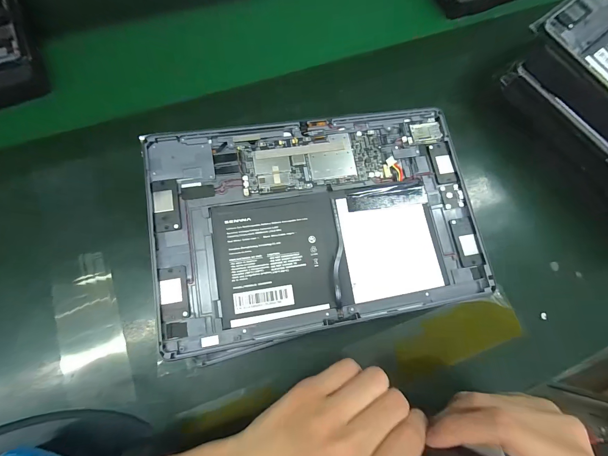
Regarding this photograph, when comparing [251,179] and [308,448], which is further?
[251,179]

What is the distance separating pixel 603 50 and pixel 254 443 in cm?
43.2

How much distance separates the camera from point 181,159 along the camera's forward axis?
8.63 inches

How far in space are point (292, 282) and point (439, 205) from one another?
14.0 centimetres

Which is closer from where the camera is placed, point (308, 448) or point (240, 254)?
point (308, 448)

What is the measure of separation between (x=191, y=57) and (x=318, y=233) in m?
0.602

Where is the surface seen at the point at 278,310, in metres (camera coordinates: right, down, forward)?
(-0.018, 0.060, 0.201)

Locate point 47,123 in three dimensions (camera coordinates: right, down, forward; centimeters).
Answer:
(-32.2, -13.2, 34.8)

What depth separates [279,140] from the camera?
0.234m

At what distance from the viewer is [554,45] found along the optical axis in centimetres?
25.3

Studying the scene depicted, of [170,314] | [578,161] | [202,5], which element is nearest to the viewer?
[170,314]

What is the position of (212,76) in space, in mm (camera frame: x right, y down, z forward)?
(-214, -355, 648)

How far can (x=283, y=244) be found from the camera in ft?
0.699

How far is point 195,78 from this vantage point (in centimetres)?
61.3

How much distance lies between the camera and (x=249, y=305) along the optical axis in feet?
0.656

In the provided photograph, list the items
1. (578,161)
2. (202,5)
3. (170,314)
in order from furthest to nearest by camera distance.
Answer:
(202,5), (578,161), (170,314)

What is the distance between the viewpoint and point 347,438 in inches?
5.97

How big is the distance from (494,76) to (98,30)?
1.933ft

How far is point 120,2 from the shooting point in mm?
486

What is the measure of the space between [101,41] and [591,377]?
1.592 meters

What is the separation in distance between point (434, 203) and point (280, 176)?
0.131 m

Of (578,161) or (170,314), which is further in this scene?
(578,161)

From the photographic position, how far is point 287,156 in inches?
9.07
